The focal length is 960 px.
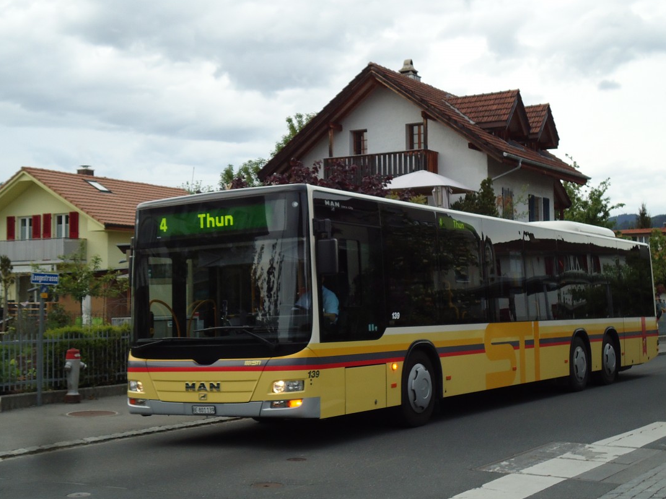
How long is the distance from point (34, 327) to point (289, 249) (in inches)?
276

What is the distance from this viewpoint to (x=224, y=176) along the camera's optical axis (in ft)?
169

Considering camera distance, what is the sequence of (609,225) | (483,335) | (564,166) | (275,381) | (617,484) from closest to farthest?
(617,484) → (275,381) → (483,335) → (564,166) → (609,225)

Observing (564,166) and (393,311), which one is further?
(564,166)

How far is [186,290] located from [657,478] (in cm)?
546

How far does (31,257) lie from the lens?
48922mm

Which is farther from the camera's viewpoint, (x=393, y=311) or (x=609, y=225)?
(x=609, y=225)

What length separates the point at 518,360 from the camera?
1506 centimetres

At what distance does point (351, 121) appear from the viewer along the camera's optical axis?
3584 centimetres

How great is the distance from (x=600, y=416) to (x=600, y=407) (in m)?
1.22

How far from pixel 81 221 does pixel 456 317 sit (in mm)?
37774

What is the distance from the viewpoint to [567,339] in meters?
17.0

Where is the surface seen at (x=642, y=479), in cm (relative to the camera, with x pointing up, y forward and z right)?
(-198, 825, 266)

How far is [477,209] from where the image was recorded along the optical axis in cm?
2708

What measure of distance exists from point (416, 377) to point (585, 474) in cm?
384

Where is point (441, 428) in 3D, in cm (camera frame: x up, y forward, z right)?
(-230, 1227, 139)

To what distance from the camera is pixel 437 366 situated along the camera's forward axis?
504 inches

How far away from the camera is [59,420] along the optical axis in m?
13.4

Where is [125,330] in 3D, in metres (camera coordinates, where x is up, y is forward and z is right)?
(-1.45, 17.06, -3.72)

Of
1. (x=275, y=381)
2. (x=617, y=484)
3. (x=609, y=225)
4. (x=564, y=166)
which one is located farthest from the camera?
(x=609, y=225)

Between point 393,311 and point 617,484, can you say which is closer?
point 617,484

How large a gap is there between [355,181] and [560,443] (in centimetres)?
1477

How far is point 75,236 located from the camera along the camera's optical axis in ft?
158
